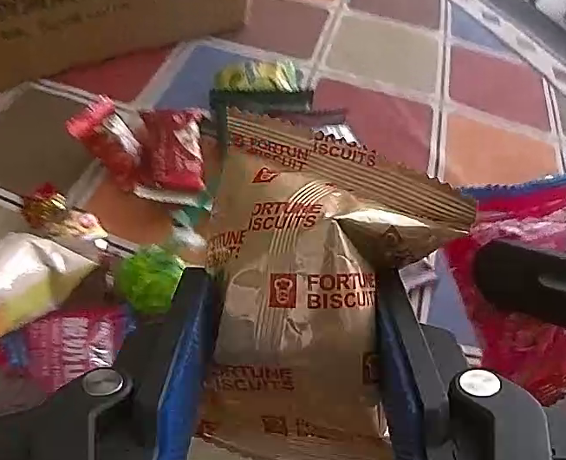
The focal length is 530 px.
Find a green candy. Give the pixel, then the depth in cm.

(149, 279), 18.1 centimeters

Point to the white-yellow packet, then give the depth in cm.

(19, 284), 16.0 centimeters

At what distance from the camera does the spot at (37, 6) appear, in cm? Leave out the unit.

22.8

